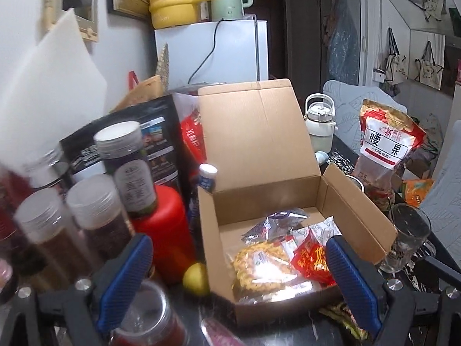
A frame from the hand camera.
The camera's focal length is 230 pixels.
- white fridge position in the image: (223,54)
